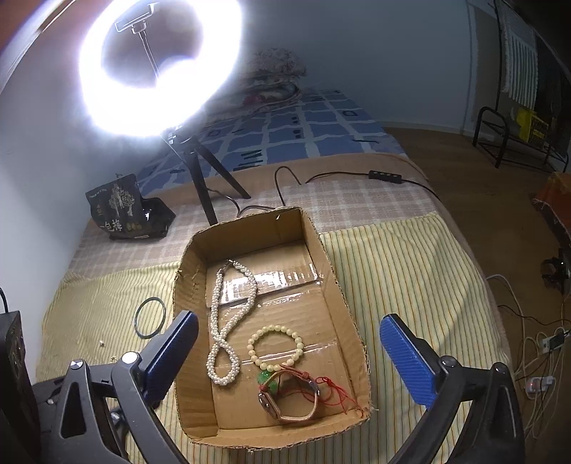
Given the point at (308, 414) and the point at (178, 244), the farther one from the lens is the point at (178, 244).
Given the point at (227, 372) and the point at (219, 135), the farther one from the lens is the point at (219, 135).
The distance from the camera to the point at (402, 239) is 30 centimetres.
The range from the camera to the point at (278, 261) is 31 centimetres.
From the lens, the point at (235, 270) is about 31 centimetres away.
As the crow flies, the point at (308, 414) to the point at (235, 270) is 21 centimetres.
